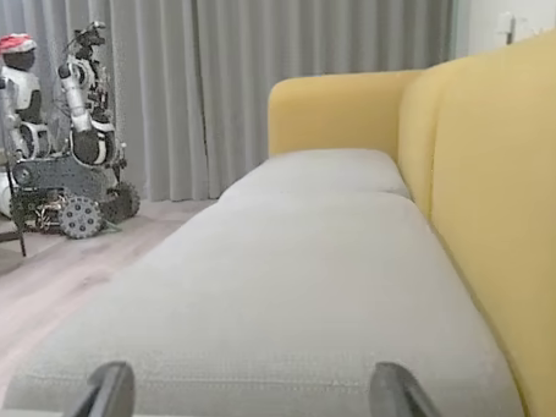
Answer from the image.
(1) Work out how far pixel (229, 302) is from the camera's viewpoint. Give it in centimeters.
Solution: I'd say 72.5 centimeters.
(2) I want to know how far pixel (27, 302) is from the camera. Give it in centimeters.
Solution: I'd estimate 193.9 centimeters.
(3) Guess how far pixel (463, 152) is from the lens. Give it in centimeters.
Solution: 114.3 centimeters or so.
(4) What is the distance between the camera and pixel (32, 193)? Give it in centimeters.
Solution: About 310.8 centimeters.
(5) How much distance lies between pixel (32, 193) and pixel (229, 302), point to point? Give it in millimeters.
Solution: Best guess: 2675 millimeters.
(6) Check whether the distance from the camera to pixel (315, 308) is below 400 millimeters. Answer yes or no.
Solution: No.
